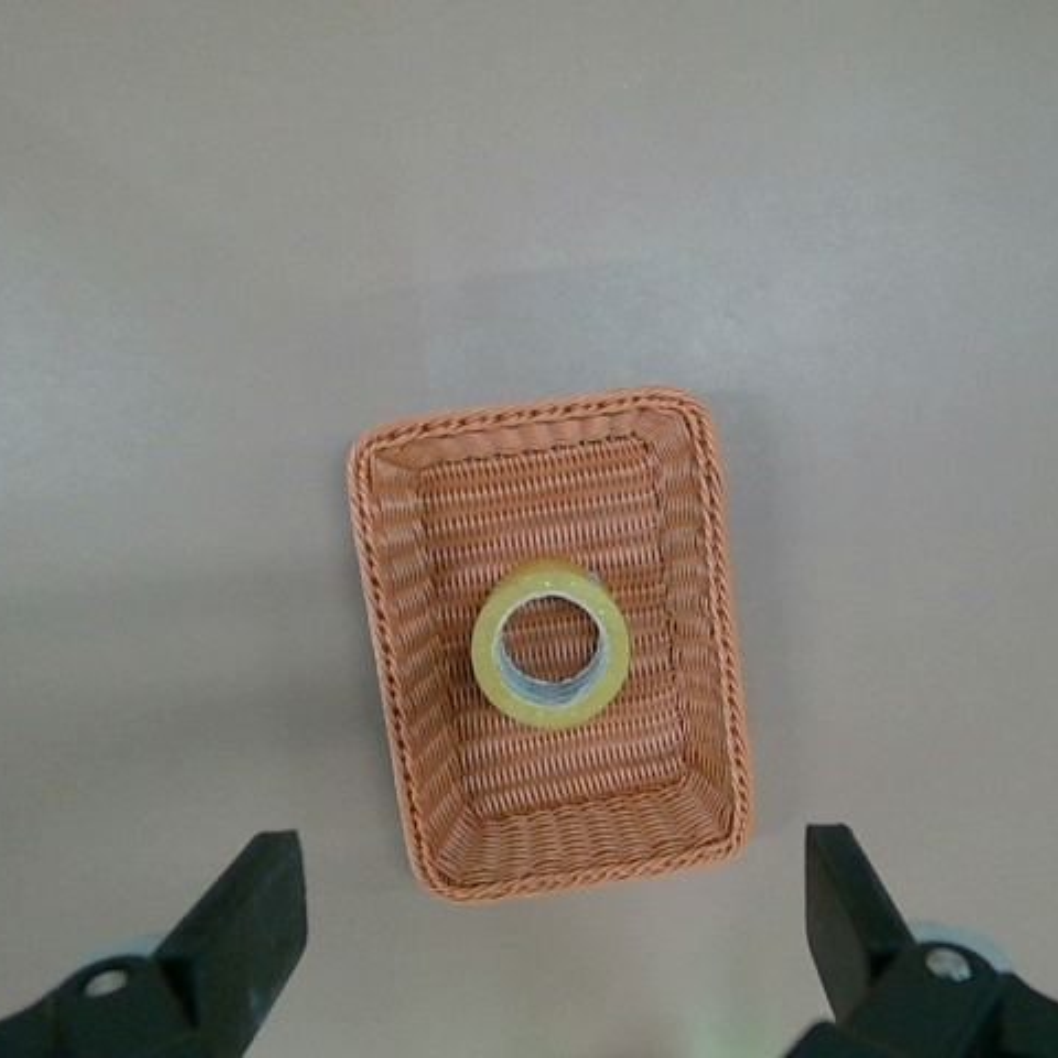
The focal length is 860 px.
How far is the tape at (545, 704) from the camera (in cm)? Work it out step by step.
Actual size ≈ 11.4 cm
Edges: (511, 714), (594, 576)
Apparent size = √((594 − 511)² + (714 − 576)²) = 161 px
Distance from the camera = focal length × actual size ÷ apparent size = 860 × 11.4 ÷ 161 = 60.9 cm
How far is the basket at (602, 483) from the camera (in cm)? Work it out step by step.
Actual size ≈ 33.3 cm
Edges: (524, 405), (588, 881)
Apparent size = √((588 − 524)² + (881 − 405)²) = 480 px
Distance from the camera = focal length × actual size ÷ apparent size = 860 × 33.3 ÷ 480 = 59.7 cm
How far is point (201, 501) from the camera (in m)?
0.604
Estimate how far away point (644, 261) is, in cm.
59.9
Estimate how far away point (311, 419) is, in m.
0.601
